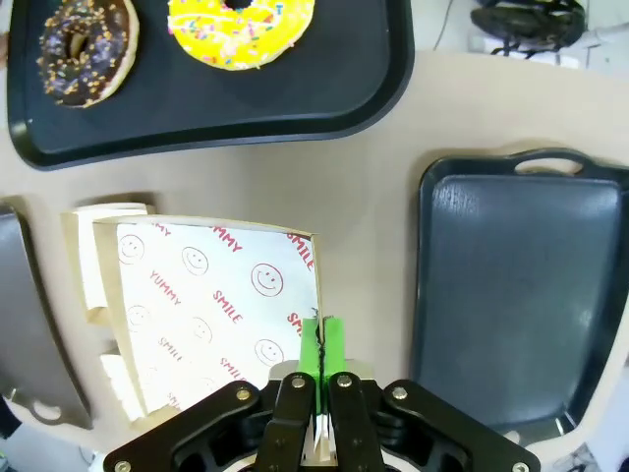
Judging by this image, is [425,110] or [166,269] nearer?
[166,269]

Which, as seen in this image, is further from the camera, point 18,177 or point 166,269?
point 18,177

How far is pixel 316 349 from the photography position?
12.5 centimetres

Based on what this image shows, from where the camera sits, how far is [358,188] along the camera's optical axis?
33.5 centimetres

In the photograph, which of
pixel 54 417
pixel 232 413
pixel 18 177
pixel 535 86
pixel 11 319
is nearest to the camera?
pixel 232 413

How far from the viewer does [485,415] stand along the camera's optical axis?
40.6cm

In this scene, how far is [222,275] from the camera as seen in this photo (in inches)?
6.42

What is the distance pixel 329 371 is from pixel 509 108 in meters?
0.317

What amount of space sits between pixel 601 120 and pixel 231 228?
1.319 feet

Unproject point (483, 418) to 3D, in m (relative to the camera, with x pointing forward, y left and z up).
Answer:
(0.408, -0.228, -0.235)

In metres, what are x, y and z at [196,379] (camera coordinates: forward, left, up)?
(0.187, 0.068, -0.077)

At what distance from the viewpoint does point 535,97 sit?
0.292 metres

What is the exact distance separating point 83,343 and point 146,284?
1.213 ft

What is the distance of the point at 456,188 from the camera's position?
32.4 centimetres

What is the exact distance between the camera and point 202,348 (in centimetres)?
17.8

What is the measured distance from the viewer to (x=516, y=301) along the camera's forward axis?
353 millimetres

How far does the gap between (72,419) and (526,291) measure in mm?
714
